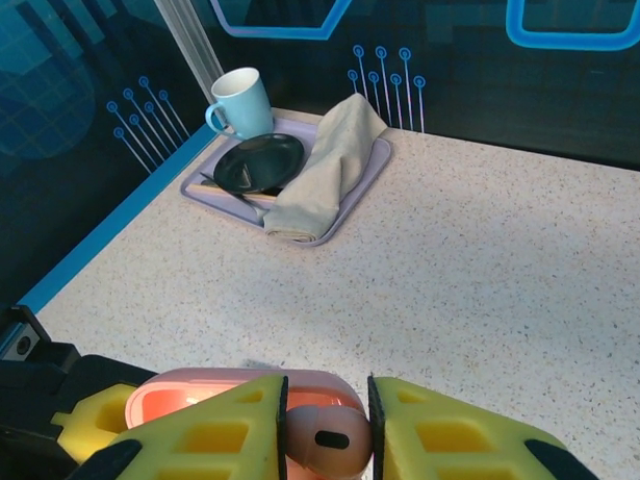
From the spot at (589, 106), how far is the spot at (464, 162) in mm? Tell me briefly.
Somewhere around 157 mm.
Which of these two is further from the camera: the spot at (95, 176), the spot at (589, 106)? Tell me briefly.
the spot at (95, 176)
What is the distance between the camera and the spot at (259, 297) in mm? Tell me briefly.
Approximately 514 mm.
Along the viewing direction, how far away is the spot at (155, 100) in mm? Answer in a sentence.
It's 744 mm away.
What's the depth to the spot at (343, 60) in mm? Answer in a sentence.
It's roughly 620 mm from the lens.
Distance between the spot at (343, 60) and the spot at (259, 297) please
[mm] Answer in a sentence.
The distance is about 377 mm.
depth of the spot at (489, 148)
[mm] Answer in a sentence.
That's 573 mm.
What distance separates the spot at (464, 162) from the camera in mm? Answer in a sentence.
The depth is 567 mm.
